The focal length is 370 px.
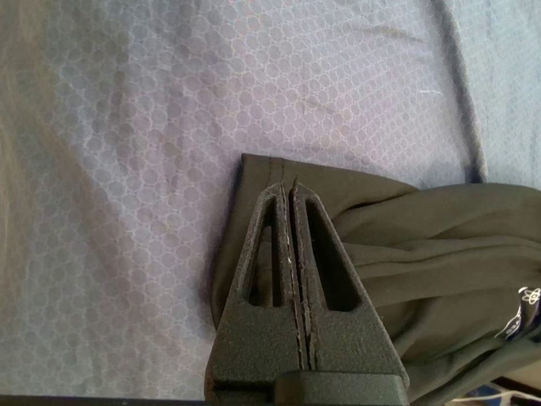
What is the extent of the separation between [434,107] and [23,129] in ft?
0.826

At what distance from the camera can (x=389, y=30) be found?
234 mm

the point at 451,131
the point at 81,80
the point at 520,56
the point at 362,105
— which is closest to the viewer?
the point at 81,80

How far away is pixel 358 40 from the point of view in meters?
0.216

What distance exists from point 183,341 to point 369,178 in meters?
0.127

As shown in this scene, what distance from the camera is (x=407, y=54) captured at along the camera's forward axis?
24.4 cm

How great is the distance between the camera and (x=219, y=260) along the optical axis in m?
0.170

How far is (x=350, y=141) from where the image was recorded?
21.2 cm

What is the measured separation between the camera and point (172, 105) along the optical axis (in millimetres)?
160

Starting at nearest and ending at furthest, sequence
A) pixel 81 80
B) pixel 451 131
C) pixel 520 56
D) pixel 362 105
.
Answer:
pixel 81 80
pixel 362 105
pixel 451 131
pixel 520 56

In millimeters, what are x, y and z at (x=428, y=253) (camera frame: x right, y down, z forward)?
(97, 31, 230)

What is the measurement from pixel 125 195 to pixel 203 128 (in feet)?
0.148

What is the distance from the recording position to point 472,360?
12.13 inches

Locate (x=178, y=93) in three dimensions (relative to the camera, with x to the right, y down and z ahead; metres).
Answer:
(-0.040, -0.048, 0.160)

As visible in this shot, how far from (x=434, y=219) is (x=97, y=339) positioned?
20.3 cm

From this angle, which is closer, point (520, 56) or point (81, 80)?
point (81, 80)

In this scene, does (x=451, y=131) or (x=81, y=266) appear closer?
(x=81, y=266)

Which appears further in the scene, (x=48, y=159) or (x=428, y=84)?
(x=428, y=84)

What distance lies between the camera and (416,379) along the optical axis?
0.260 metres

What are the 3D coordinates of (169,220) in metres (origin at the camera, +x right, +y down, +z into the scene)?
(-0.045, 0.008, 0.162)

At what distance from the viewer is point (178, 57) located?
0.160 m

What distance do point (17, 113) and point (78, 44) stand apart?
0.156 feet

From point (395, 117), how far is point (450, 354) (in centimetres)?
18.9
